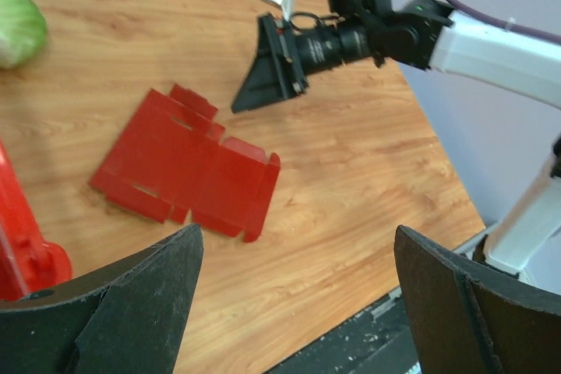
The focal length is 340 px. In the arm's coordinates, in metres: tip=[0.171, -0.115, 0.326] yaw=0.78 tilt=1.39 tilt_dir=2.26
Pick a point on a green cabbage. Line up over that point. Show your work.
Green cabbage: pixel (4, 22)
Spot straight below the gripper: (168, 313)
Error right in the picture ~ -0.236 m
Error up in the picture ~ 0.273 m
Picture right, in the arm's axes = (cos(yaw), sin(yaw)) = (cos(0.78), sin(0.78)) = (0.711, 0.703)
Picture up, in the arm's axes = (-sin(yaw), cos(yaw)) = (-0.703, 0.711)
Move = error right * picture right + error up * picture up = -0.236 * (0.711, 0.703) + 0.273 * (-0.703, 0.711) = (-0.360, 0.028) m
New position = tip + move = (0.171, -0.115) + (-0.360, 0.028) = (-0.189, -0.087) m
Length of the move = sqrt((-0.360)**2 + 0.028**2) = 0.361 m
Lined up already (within 0.02 m)? 0.361 >= 0.02, so no
